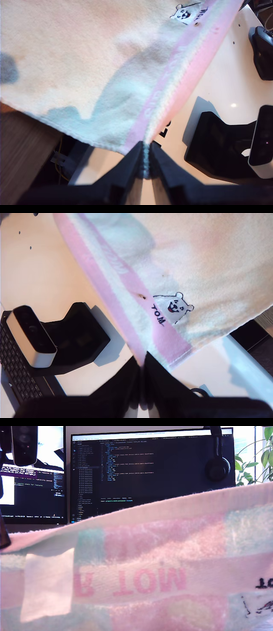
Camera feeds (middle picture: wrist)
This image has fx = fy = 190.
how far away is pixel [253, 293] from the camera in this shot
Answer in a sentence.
The estimated depth of pixel [253, 293] from the camera is 0.177 metres.
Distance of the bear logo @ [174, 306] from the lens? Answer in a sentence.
Seen from the camera, the bear logo @ [174, 306] lies at a depth of 0.189 metres.
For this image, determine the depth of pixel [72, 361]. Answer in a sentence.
Relative to the camera, pixel [72, 361] sits at a depth of 0.273 metres.
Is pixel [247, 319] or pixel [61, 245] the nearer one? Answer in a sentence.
From the camera's viewpoint, the closer of pixel [247, 319] and pixel [61, 245] is pixel [247, 319].
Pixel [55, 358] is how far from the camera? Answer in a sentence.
The scene depth at pixel [55, 358] is 0.252 metres.
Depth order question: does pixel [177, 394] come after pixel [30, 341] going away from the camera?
no
